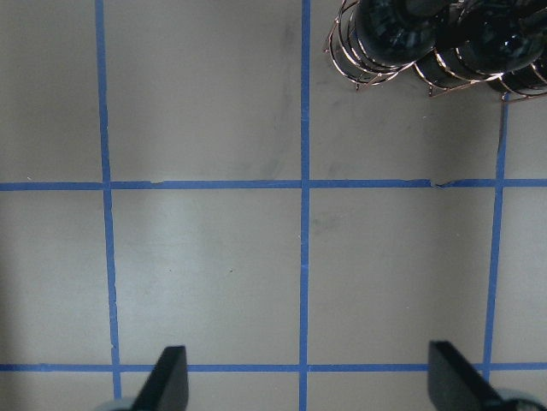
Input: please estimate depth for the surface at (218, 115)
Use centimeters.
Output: 47.5
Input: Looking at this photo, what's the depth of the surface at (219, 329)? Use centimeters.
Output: 50.8
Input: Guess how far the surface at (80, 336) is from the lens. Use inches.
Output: 20.1
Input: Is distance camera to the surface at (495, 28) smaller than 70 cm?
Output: Yep
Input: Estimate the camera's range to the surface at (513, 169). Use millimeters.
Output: 480
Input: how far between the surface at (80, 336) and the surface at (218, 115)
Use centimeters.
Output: 33.6
